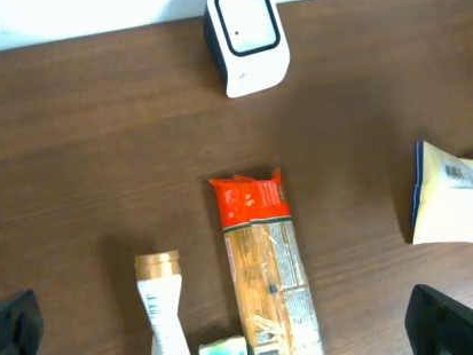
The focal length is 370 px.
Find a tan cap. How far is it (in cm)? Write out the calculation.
Pixel: (155, 266)
Endpoints: (135, 268), (177, 262)
Size in the image = √((177 − 135)² + (268 − 262)²) = 42 px
Actual size ≈ 4.4 cm
Depth = focal length × actual size / size in the image = 370 × 4.4 / 42 = 38.8 cm
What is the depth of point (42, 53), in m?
0.50
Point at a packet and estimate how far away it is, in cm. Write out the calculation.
Pixel: (267, 269)
Endpoints: (235, 288), (303, 272)
Size in the image = √((303 − 235)² + (288 − 272)²) = 70 px
Actual size ≈ 8.1 cm
Depth = focal length × actual size / size in the image = 370 × 8.1 / 70 = 42.8 cm
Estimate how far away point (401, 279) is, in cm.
48.2
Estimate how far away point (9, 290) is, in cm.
40.9
